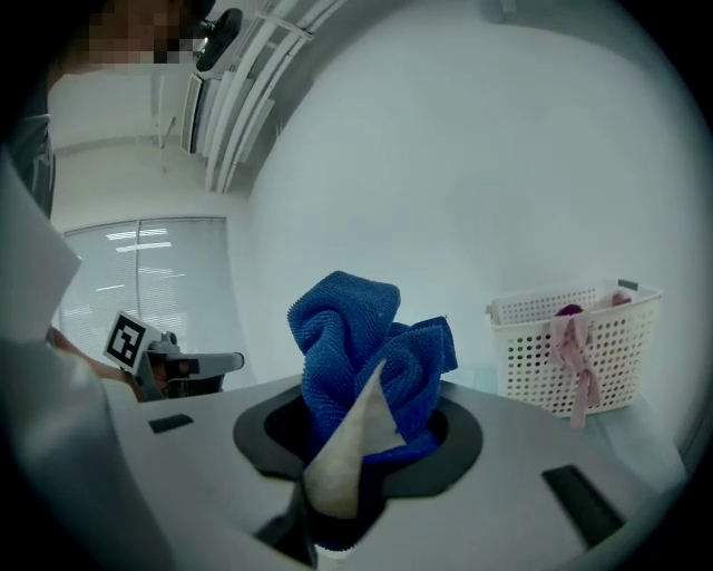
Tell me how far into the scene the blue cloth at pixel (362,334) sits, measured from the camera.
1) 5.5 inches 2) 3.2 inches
2) 3.2 inches
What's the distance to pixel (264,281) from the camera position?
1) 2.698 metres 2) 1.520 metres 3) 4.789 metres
2) 1.520 metres
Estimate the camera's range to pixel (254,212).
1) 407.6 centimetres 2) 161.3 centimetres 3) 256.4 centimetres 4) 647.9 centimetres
2) 161.3 centimetres
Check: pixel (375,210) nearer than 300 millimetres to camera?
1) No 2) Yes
1) No
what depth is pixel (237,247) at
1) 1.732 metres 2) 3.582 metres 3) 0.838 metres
1) 1.732 metres
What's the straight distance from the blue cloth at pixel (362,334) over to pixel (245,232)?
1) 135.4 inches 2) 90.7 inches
2) 90.7 inches
